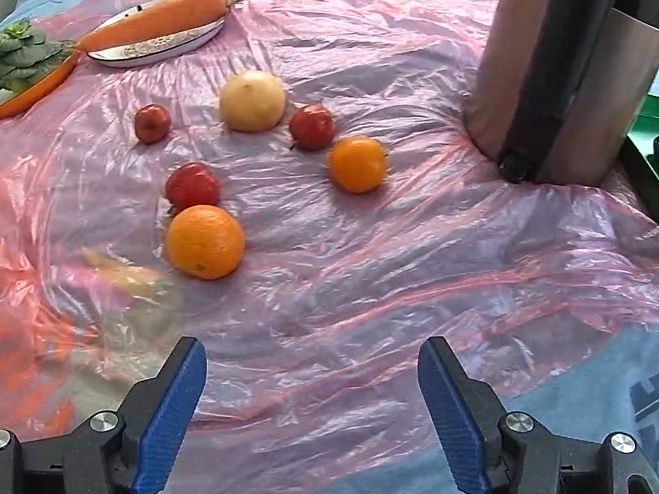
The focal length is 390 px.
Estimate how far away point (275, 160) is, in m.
0.274
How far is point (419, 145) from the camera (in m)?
0.281
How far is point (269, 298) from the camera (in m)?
0.212
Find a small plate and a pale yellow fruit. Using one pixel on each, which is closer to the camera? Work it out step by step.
Small plate: pixel (164, 47), depth ≈ 38.4 cm
Pale yellow fruit: pixel (251, 99), depth ≈ 27.7 cm
Comparison: 27.7 < 38.4
Closer to the camera: pale yellow fruit
